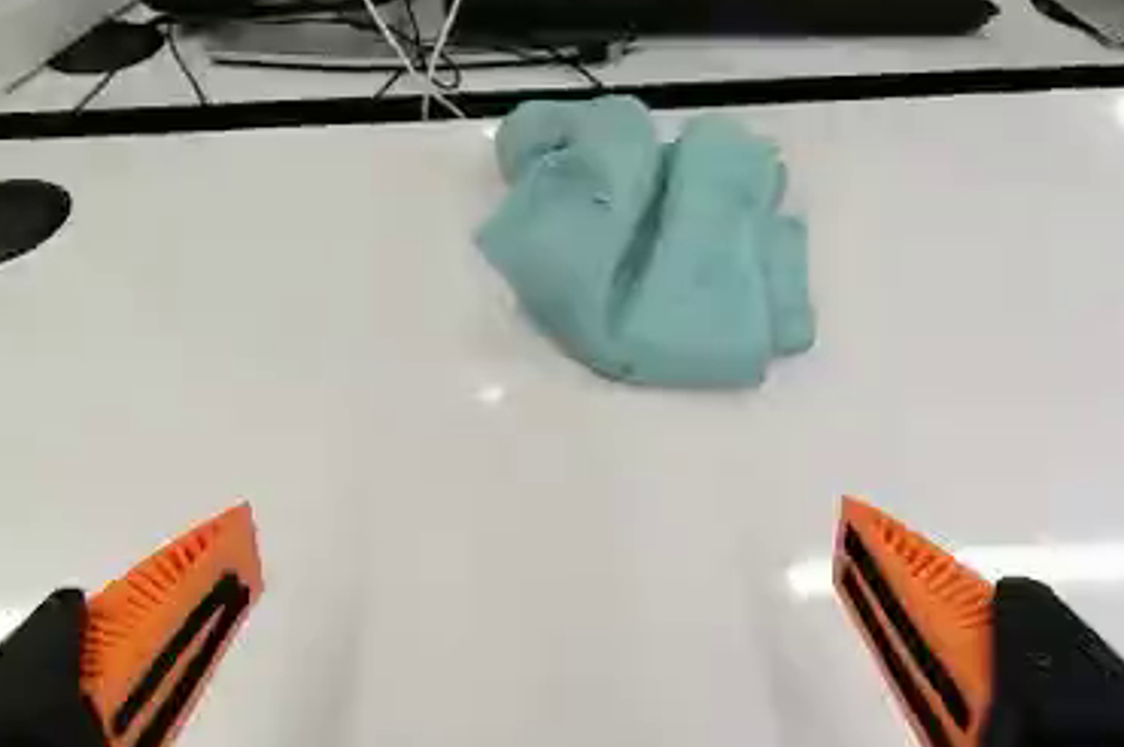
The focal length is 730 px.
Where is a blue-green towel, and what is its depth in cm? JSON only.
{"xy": [648, 253], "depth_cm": 38.2}
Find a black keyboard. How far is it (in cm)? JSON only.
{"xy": [554, 1], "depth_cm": 57.2}
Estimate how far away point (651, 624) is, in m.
0.273
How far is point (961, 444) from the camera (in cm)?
33.0
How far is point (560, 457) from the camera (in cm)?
32.5
